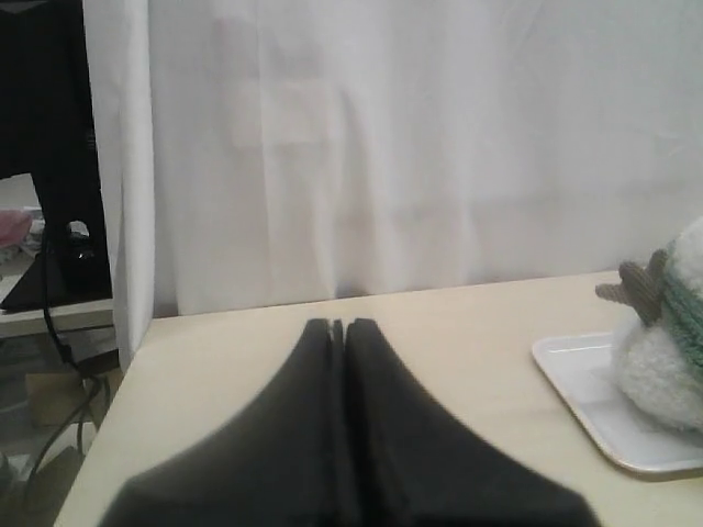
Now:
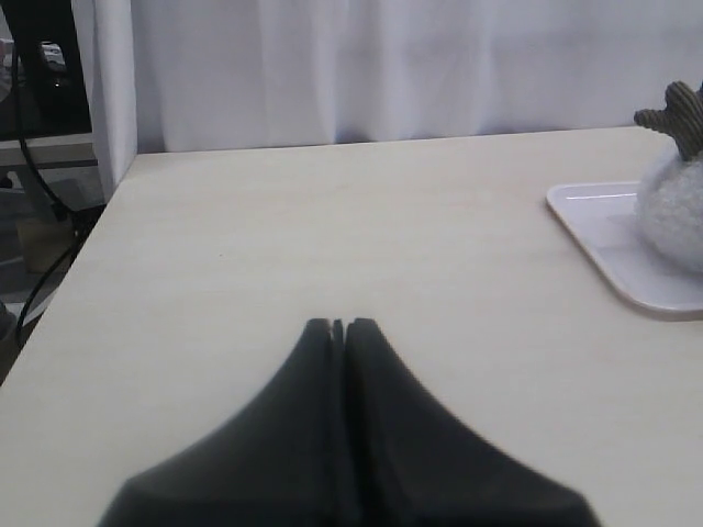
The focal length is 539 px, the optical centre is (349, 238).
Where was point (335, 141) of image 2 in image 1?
[335, 296]
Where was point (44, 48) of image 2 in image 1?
[71, 224]
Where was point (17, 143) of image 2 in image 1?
[41, 313]
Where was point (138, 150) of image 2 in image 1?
[154, 315]
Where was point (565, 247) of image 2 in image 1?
[552, 404]
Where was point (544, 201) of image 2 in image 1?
[529, 355]
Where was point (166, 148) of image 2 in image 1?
[179, 312]
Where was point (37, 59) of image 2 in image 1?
[65, 234]
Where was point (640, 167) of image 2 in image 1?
[617, 315]
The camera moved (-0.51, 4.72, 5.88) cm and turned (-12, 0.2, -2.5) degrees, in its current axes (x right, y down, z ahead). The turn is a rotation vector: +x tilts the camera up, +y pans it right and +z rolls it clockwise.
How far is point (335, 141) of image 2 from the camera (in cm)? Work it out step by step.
Same point in image 1: (335, 296)
Lens distortion: small
With the camera's turn undone = (335, 296) rotated by (12, -0.2, 2.5) degrees = (333, 182)
Shift in y = 182 - 141 = 41 px
Pixels from centre = 182 - 238 = -56 px
Depth = (focal length * move down - pixels from centre * move ahead) / shift = (539 * 4.72 - (-56) * 5.88) / 41 = (2544.08 - (-329.28)) / 41 = 2873.36 / 41 = 70.1 cm
